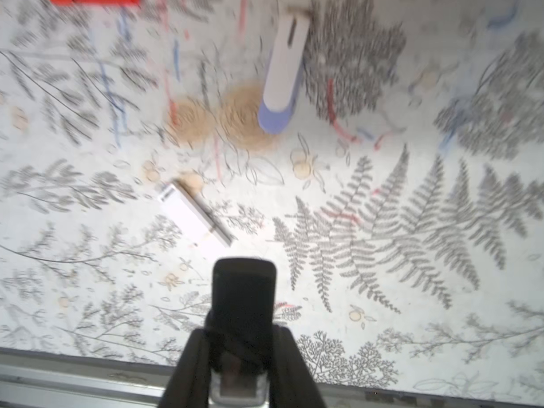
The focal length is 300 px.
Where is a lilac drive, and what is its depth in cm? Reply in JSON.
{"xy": [281, 69], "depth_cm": 16.2}
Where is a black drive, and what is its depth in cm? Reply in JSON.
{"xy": [244, 290], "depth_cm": 8.5}
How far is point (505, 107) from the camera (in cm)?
15.8
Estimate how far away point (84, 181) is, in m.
0.21
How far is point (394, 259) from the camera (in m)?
0.19
